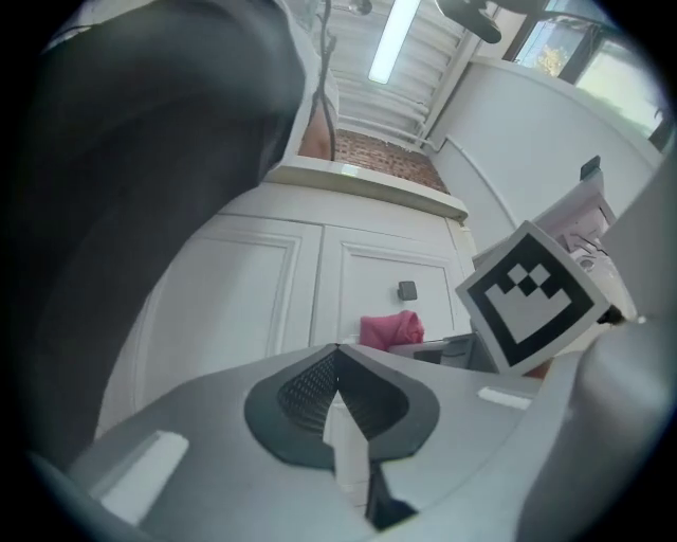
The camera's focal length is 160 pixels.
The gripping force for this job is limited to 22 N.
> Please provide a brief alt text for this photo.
A wide-angle view from a gripper shows white panelled cabinetry, a patterned marker and a ceiling light.
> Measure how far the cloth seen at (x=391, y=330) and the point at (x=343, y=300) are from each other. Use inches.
3.1 inches.
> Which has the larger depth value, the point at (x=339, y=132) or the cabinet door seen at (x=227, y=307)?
The point at (x=339, y=132).
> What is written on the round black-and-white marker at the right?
The marker is square, with a blocky pattern.
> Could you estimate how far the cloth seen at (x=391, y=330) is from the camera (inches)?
6.5 inches.
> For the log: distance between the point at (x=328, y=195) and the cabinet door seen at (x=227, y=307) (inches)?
10.1 inches.
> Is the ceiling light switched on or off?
The ceiling light is switched on.
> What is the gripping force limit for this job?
The gripping force limit is 22 N.
